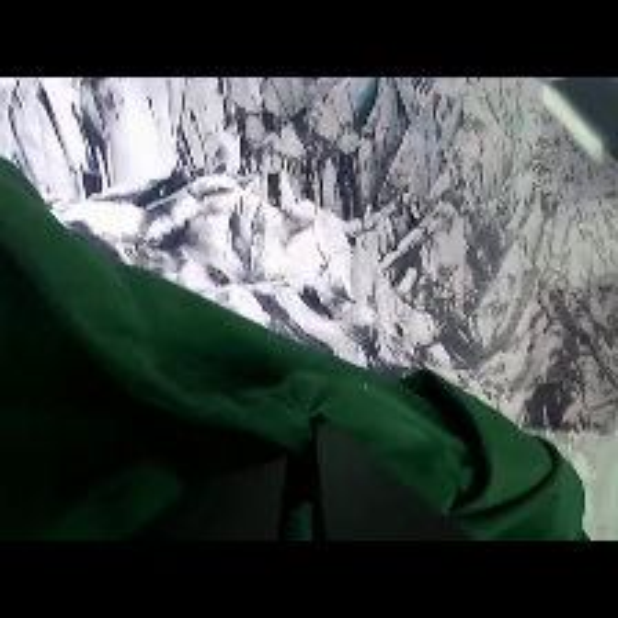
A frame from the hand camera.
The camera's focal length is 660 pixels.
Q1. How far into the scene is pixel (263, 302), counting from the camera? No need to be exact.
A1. ~37 cm

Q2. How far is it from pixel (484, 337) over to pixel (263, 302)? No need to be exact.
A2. ~24 cm

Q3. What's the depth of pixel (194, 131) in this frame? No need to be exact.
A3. ~34 cm

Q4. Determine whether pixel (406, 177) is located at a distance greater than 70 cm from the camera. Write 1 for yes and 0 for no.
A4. 0

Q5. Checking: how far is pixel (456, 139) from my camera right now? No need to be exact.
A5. ~52 cm

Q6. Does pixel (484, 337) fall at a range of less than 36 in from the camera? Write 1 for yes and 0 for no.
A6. 1

